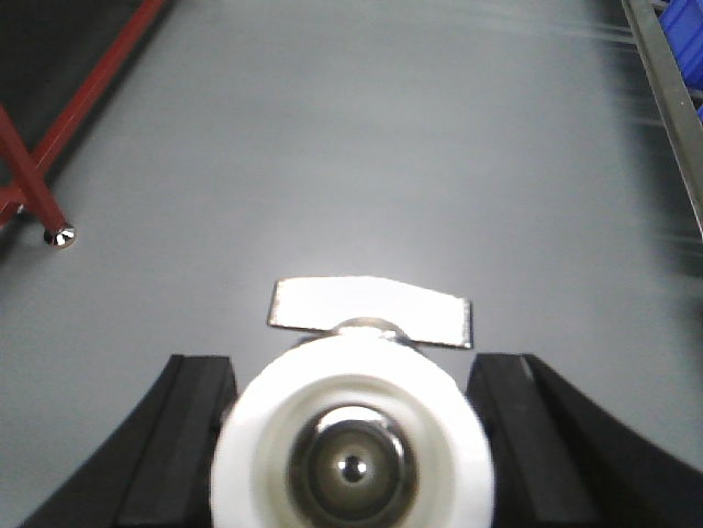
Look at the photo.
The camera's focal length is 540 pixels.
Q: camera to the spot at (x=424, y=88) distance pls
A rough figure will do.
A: 73 in
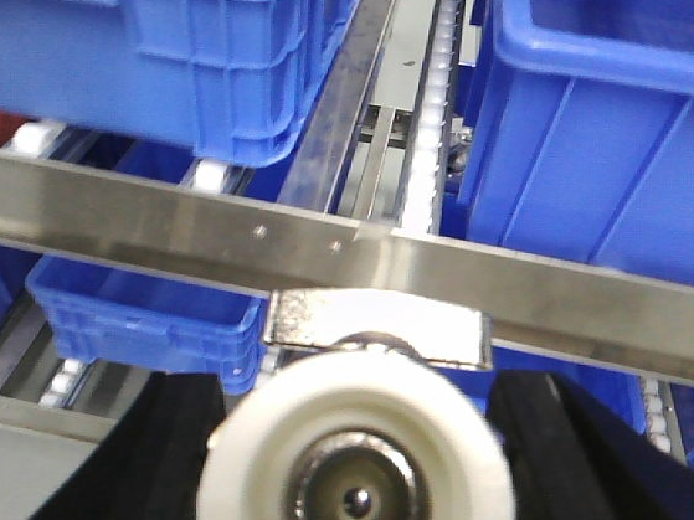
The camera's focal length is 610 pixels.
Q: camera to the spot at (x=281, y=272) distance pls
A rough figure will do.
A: 18 in
